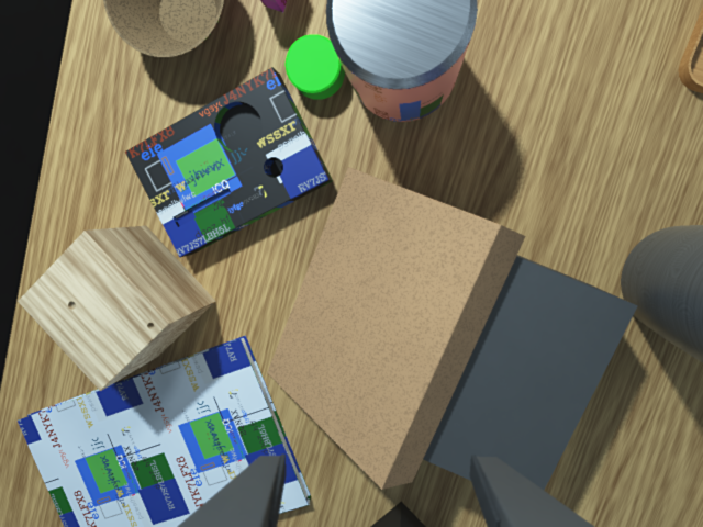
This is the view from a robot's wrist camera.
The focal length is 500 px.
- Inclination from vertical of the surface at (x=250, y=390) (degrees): 90
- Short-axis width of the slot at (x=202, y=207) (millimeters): 8
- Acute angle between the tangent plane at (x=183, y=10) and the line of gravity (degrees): 90
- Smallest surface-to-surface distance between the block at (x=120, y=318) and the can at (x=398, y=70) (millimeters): 181
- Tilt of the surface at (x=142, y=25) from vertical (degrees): 28
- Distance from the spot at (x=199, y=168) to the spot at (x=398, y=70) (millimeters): 172
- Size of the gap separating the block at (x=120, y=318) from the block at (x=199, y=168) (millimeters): 11
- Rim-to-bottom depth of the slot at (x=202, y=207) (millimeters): 4
